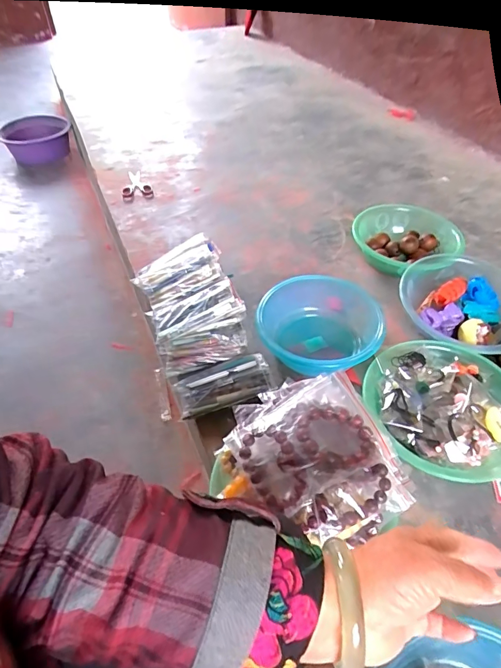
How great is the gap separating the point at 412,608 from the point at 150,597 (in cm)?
15.5

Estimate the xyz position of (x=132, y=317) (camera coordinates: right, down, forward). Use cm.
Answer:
(-32.1, -4.4, 111.5)

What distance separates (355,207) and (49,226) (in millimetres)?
1035

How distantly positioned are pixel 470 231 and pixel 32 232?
54.66 inches

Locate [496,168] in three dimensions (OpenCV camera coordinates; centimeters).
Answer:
(75.8, -51.1, 126.7)

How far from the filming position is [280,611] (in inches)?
9.37

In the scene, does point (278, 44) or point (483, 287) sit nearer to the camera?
point (483, 287)

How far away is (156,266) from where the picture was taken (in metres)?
0.832

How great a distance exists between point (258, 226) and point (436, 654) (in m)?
0.897

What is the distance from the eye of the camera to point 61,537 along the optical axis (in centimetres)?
23.8

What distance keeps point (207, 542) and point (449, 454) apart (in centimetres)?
44.7

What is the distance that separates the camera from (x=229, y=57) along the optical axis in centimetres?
192.8

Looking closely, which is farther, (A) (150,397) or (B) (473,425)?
(A) (150,397)

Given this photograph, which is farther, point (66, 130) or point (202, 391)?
point (66, 130)

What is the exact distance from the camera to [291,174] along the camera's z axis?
1.265 meters

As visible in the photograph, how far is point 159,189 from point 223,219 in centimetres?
23.3

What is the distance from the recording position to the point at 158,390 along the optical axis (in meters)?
0.947

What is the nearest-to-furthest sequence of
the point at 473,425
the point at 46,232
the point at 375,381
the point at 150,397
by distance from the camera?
1. the point at 473,425
2. the point at 375,381
3. the point at 150,397
4. the point at 46,232

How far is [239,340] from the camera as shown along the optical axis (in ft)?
2.418

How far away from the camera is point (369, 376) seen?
65.4 centimetres

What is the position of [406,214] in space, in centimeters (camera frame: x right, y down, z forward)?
(37.3, -28.6, 98.1)

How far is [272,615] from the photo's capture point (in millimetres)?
238

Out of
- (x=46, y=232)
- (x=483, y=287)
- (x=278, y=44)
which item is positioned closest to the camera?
(x=483, y=287)
